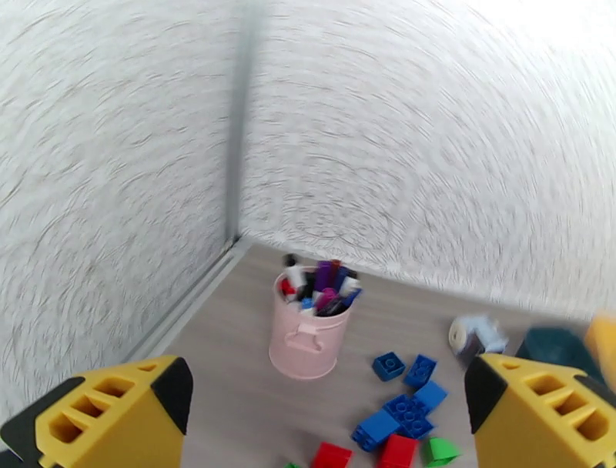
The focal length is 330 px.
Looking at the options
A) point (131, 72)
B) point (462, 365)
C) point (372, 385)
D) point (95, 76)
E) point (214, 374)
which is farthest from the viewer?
point (462, 365)

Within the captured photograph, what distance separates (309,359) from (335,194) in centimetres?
34.4

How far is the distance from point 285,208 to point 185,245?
213 mm

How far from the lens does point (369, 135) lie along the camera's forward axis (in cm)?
56.0

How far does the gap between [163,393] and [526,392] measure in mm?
98

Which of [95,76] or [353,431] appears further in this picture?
[353,431]

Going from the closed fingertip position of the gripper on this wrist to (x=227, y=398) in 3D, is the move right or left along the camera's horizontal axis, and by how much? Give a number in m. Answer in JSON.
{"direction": "left", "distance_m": 0.109}

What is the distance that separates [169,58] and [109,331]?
38.3 centimetres

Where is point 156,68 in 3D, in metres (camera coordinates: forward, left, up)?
(0.339, 0.209, 0.208)

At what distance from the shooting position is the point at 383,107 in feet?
1.758

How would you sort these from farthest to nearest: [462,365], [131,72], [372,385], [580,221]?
[580,221] > [462,365] > [372,385] > [131,72]

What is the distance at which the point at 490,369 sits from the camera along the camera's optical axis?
0.252 ft

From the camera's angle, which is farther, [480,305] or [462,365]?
[480,305]

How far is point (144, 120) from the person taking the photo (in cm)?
35.3

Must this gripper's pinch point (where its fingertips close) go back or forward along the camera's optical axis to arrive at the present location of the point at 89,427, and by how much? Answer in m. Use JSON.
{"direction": "back", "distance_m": 0.047}

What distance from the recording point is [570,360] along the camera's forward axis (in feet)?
1.292

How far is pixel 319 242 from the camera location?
26.08 inches

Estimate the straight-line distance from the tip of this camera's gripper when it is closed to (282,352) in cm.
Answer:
29.5

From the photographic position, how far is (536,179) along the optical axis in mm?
515

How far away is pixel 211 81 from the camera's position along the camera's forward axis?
0.473 meters

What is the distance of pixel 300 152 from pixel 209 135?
17.3 centimetres

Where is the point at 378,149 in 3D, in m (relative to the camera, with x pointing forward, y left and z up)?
(0.567, -0.110, 0.142)

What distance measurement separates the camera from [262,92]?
567 mm

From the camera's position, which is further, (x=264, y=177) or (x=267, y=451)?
(x=264, y=177)

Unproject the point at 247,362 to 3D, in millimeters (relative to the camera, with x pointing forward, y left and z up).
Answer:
(389, 91, -175)

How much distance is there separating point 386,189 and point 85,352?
0.566m

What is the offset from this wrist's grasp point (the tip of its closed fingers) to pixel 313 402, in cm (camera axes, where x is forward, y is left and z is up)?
(26.1, 0.8, -16.4)
